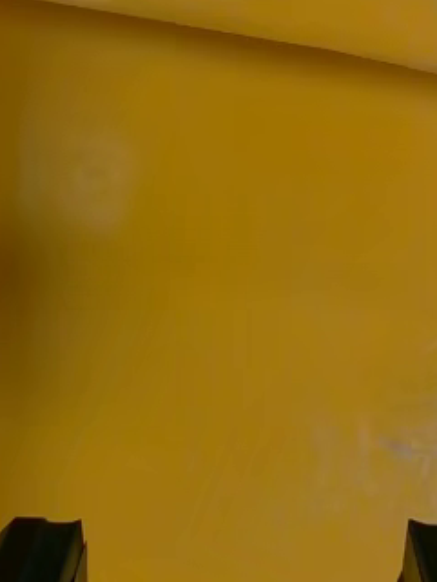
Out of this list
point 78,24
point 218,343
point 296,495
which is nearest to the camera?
point 78,24

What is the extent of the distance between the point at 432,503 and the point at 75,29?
0.191m

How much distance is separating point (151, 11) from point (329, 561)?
0.209 metres

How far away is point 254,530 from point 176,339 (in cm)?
8.0

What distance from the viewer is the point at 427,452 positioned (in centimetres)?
24.1

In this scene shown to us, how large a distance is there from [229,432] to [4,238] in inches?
3.85

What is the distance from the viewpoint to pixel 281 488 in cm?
25.6

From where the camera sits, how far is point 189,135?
0.204 metres

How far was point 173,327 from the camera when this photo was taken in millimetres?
234

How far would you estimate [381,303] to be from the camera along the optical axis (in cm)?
21.9

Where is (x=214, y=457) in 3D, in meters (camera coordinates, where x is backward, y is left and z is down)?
(-0.254, 0.001, 0.056)

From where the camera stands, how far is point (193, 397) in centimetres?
24.5

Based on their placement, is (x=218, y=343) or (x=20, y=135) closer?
(x=20, y=135)

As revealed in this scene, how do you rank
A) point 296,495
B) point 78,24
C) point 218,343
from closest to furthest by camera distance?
point 78,24, point 218,343, point 296,495

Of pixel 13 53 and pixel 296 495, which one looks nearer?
pixel 13 53

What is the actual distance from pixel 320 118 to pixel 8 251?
0.351 feet

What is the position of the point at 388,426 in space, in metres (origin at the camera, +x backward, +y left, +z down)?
(-0.239, -0.056, 0.044)

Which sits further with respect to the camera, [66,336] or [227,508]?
[227,508]

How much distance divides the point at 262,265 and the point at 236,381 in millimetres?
43

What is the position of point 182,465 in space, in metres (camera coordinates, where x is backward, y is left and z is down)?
(-0.258, 0.012, 0.059)

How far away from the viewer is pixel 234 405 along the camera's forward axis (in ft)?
0.799

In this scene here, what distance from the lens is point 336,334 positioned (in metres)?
0.226

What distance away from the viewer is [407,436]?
9.43 inches
